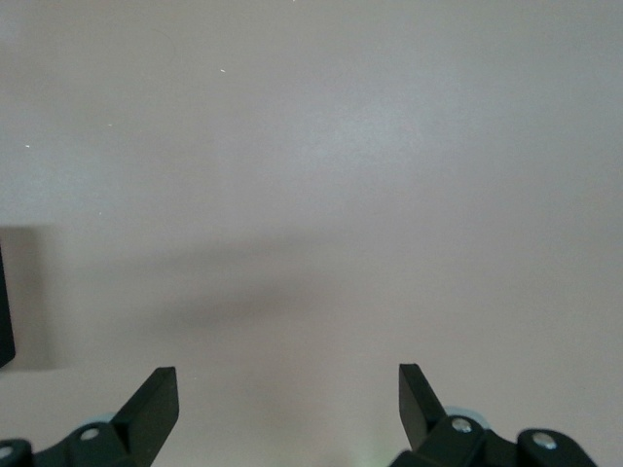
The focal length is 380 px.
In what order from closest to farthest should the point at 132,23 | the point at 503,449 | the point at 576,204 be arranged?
the point at 503,449
the point at 132,23
the point at 576,204

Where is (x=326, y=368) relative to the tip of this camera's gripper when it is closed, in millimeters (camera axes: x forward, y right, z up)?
(486, 33, -171)

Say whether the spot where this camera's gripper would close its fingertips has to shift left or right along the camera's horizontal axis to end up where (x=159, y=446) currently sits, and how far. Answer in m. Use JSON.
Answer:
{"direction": "left", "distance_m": 0.043}

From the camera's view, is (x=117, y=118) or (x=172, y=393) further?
(x=117, y=118)

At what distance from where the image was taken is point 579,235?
2.023 ft

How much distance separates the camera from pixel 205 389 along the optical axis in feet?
2.148

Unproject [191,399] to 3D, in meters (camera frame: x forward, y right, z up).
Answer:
(0.658, -0.215, -0.289)

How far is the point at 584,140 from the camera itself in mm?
595

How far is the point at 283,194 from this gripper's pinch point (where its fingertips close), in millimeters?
463

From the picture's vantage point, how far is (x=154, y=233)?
61.6cm

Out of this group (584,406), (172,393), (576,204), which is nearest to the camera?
(172,393)

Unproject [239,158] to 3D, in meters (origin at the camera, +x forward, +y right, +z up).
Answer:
(0.599, -0.118, 0.122)

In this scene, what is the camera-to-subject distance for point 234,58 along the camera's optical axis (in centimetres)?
57.8

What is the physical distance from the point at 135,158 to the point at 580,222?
2.397 feet

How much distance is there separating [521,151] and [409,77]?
0.705ft

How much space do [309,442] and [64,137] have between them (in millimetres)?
658

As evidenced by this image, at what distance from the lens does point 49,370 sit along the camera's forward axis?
649 mm

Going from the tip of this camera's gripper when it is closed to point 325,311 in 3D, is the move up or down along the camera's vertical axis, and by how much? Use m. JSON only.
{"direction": "down", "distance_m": 0.070}

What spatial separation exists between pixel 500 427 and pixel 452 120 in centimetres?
54.3

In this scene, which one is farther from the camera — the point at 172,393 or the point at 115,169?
the point at 115,169

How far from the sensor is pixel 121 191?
0.606 meters

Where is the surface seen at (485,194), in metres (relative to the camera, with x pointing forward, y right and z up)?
(0.607, 0.277, 0.066)

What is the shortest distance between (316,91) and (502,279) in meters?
0.433

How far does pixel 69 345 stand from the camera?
643mm

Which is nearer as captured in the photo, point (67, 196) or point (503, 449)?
point (503, 449)

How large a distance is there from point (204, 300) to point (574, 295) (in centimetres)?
62.4

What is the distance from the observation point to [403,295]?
631 mm
